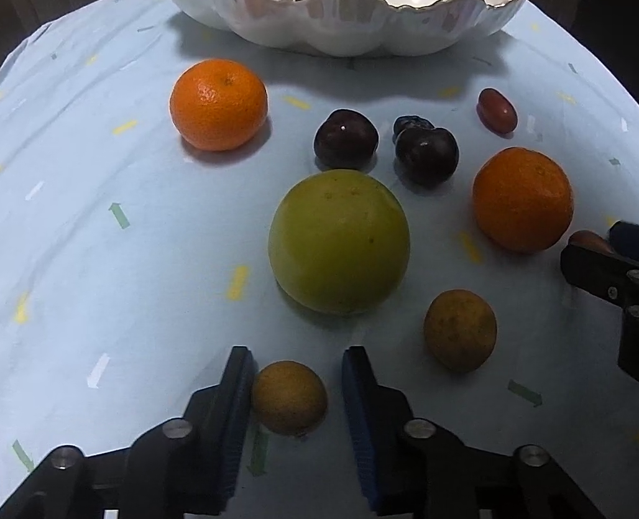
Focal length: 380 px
* **camera-to-bowl located at (x=338, y=24) distance:** 16cm
* **the small brown fruit located at (x=289, y=401) camera depth:** 10cm
* **the bowl located at (x=338, y=24) ↔ the counter located at (x=52, y=273) distance:** 18cm
* **depth reading for pixel (x=375, y=390):** 10cm
